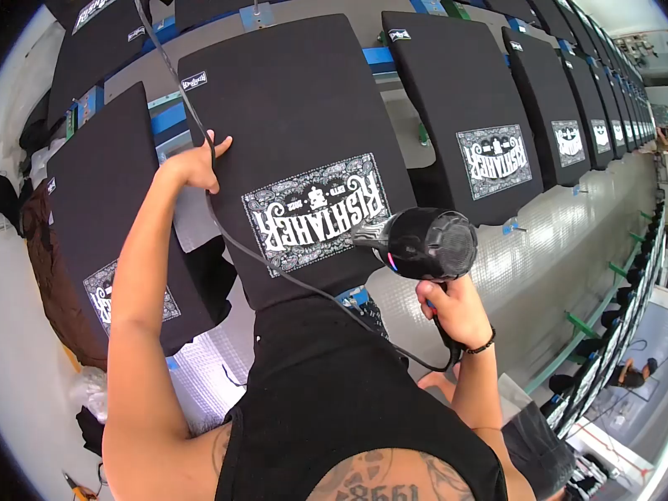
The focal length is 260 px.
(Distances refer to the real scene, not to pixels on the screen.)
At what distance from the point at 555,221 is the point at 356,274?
2298 mm

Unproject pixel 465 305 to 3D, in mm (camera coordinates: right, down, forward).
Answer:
(152, 65, 267)

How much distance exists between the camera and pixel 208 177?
362mm

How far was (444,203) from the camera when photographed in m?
0.596

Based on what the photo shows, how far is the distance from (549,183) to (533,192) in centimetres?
10.9

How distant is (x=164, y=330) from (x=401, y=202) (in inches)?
24.17

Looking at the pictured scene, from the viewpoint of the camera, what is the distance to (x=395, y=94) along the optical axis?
3.936 feet

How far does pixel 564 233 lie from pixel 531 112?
6.642 feet

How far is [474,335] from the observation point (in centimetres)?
26.1

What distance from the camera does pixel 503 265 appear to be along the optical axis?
164.1 centimetres

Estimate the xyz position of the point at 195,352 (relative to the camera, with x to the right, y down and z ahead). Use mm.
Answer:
(-851, 614, 1306)

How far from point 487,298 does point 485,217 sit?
1382mm

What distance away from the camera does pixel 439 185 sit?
1.956 ft

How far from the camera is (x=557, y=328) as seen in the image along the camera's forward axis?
198.0 centimetres

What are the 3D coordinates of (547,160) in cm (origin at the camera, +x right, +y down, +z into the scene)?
(70.6, -30.4, 59.8)

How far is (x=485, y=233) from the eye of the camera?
1.563 metres

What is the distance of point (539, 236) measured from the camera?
1.674 metres
